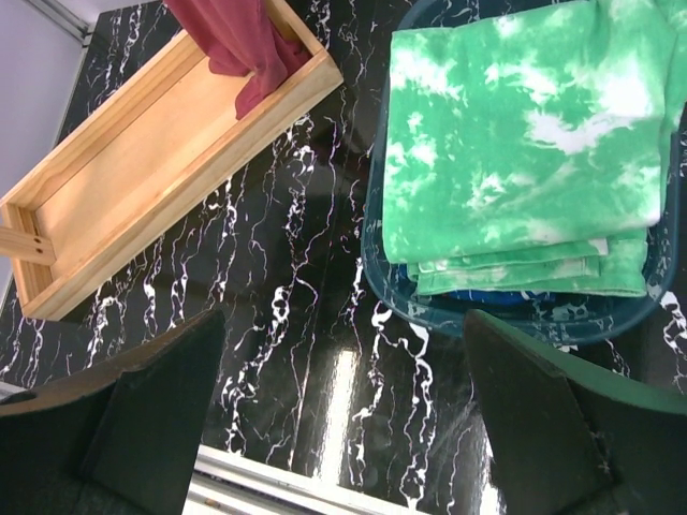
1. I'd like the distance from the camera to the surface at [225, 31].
Maybe 19.5 inches.
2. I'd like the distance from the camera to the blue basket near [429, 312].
Maybe 14.2 inches.
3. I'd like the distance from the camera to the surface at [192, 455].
Maybe 4.7 inches.
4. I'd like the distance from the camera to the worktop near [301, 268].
Maybe 20.3 inches.
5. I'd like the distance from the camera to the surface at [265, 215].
Maybe 21.8 inches.
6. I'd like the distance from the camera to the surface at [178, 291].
Maybe 22.7 inches.
